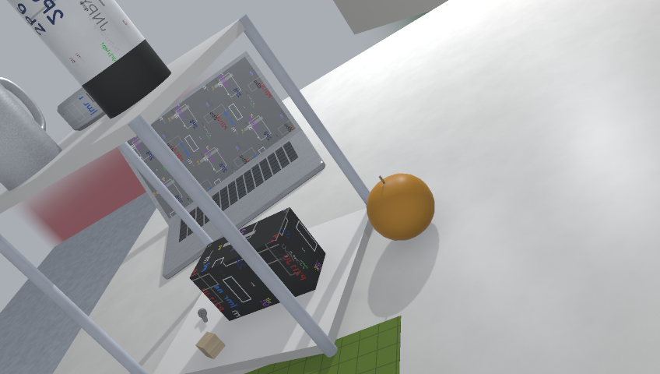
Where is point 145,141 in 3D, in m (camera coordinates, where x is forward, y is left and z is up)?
(0.459, 0.146, 0.036)

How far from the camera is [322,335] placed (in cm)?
55.3

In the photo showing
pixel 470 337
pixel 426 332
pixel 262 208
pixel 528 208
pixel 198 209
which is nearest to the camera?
pixel 470 337

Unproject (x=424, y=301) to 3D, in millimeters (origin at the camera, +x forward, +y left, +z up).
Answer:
(549, -90, -108)

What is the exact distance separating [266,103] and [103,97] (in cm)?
62.8

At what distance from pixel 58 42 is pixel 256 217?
487mm

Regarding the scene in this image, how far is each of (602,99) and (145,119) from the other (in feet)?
1.599

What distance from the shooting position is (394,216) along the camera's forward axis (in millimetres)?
606

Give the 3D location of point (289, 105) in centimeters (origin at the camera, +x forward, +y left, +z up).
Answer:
(140.4, 9.9, 19.7)

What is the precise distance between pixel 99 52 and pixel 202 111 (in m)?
0.652

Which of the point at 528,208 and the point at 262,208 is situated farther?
the point at 262,208

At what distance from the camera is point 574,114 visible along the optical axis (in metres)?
0.654

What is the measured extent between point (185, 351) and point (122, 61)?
1.188 ft

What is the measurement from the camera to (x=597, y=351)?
40.2 centimetres

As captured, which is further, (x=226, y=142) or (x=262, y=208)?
(x=226, y=142)

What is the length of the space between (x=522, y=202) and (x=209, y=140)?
73.8 cm

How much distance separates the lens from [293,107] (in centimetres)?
136.2

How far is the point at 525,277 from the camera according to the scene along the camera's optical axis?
49.7 centimetres

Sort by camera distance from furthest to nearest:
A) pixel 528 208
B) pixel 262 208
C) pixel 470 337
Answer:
1. pixel 262 208
2. pixel 528 208
3. pixel 470 337

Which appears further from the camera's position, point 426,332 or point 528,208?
point 528,208

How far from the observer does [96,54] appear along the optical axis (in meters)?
0.525

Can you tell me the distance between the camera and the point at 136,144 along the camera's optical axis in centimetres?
118.1

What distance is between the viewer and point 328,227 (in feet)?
2.466
